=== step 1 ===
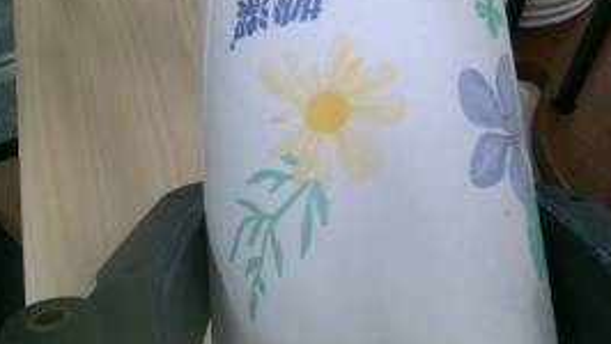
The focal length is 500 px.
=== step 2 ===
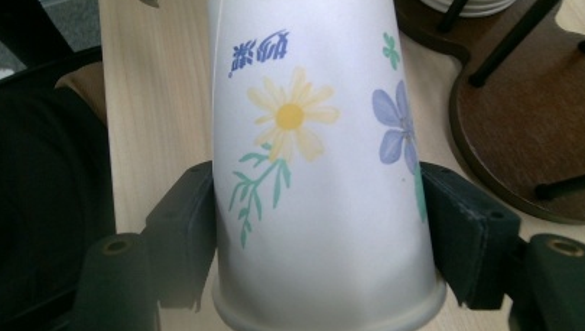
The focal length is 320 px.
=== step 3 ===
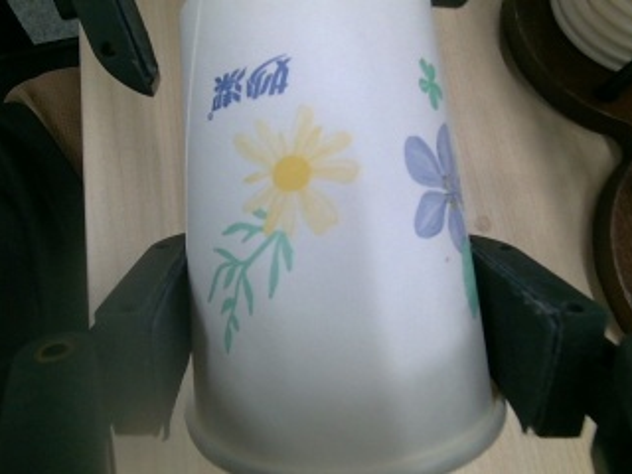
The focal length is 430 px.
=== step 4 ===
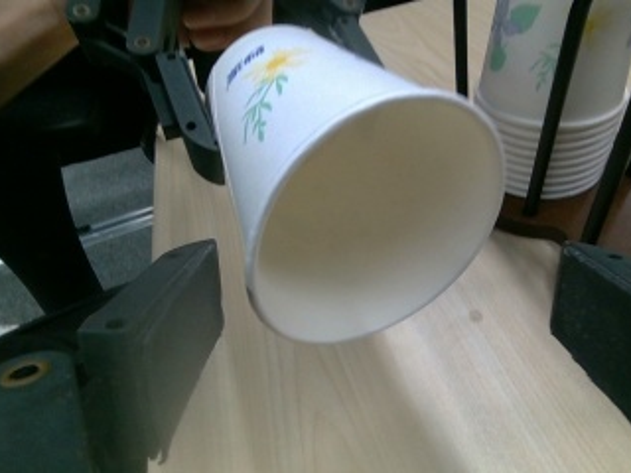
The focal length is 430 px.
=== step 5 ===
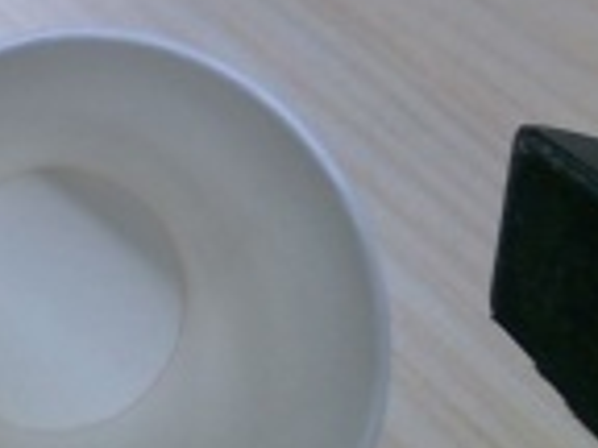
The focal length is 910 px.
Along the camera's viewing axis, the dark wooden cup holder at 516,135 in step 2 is 156 millimetres out.
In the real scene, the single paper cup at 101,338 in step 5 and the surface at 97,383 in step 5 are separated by 9 millimetres, point to point.
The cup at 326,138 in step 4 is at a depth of 72 millimetres.
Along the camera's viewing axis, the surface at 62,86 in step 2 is 291 millimetres out.
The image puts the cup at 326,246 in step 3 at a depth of 58 millimetres.
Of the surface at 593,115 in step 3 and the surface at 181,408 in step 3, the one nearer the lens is the surface at 181,408 in step 3.
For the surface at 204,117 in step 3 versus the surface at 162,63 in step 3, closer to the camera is the surface at 204,117 in step 3.
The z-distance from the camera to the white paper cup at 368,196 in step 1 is 57 millimetres.
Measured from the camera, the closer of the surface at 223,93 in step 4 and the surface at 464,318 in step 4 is the surface at 223,93 in step 4.
